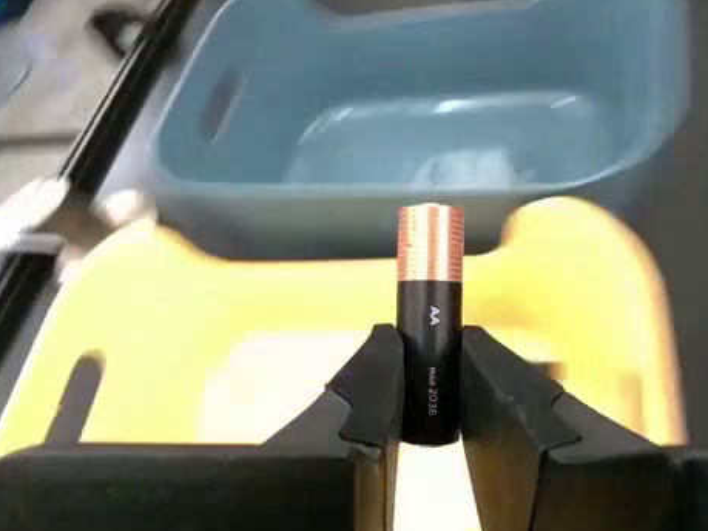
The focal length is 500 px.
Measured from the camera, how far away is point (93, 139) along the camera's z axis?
565mm

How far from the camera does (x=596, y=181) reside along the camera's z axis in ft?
0.65

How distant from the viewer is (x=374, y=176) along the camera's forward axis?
403 mm

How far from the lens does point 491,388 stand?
0.248ft

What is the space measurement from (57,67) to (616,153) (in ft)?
10.14

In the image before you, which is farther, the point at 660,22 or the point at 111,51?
the point at 111,51

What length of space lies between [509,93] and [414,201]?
0.700 ft

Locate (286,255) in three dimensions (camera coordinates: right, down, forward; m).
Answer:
(-0.044, -0.006, 0.328)

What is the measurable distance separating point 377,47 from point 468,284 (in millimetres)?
241

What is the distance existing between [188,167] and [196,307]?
9.1 cm

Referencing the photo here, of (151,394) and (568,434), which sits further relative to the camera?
(151,394)

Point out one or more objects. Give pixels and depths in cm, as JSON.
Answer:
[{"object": "copper-topped battery", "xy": [428, 332], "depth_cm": 9.8}]

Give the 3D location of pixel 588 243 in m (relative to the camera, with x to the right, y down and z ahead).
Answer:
(0.094, -0.009, 0.195)

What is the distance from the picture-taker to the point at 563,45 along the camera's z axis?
0.35 metres

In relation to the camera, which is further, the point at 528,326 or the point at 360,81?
the point at 360,81

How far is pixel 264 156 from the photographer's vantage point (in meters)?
0.41

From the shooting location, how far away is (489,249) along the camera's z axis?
251 millimetres

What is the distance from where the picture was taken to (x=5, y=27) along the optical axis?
3.24 meters
